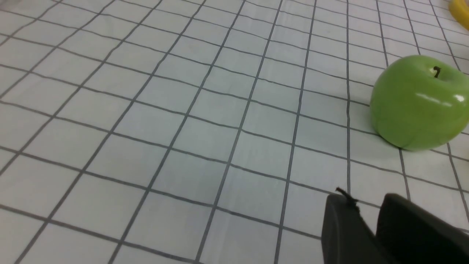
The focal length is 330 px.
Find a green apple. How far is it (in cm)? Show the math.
Pixel: (419, 105)
Edges: (419, 55), (419, 149)
Span in pixels = 149 - 55 = 94 px
Actual span: about 8.0 cm
Depth = focal length * actual span / span in pixels = 330 * 8.0 / 94 = 28.1 cm
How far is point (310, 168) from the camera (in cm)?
26.3
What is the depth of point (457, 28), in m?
0.512
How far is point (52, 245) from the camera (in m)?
0.192
